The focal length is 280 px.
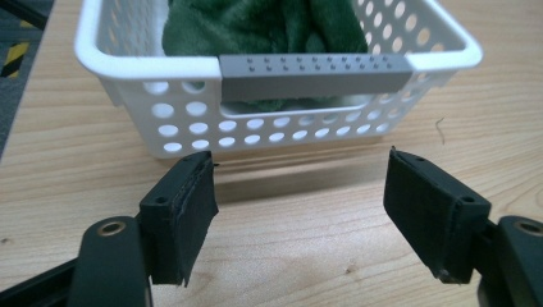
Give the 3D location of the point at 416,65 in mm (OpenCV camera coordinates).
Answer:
(61, -37, 117)

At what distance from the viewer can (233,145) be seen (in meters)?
0.16

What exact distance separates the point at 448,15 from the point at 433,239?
0.13 metres

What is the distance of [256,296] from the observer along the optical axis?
0.422 feet

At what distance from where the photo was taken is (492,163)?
7.71 inches

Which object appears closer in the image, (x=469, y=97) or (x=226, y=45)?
(x=226, y=45)

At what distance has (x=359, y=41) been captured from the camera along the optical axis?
164 millimetres

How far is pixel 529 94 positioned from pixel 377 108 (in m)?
0.20

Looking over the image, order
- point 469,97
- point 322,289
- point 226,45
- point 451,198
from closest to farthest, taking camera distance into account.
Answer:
point 451,198 < point 322,289 < point 226,45 < point 469,97

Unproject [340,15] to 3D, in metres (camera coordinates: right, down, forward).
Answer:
(0.038, -0.078, 0.156)

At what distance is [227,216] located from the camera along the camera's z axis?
14.7cm

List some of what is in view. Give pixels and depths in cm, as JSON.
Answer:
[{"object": "cloth", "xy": [256, 26], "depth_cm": 16.2}]

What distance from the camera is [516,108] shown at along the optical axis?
0.774 ft

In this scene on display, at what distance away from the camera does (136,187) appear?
0.489ft

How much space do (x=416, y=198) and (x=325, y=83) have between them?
5.4 cm

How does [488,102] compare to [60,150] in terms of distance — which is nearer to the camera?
[60,150]

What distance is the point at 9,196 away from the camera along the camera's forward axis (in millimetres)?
137

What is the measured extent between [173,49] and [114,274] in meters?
0.16
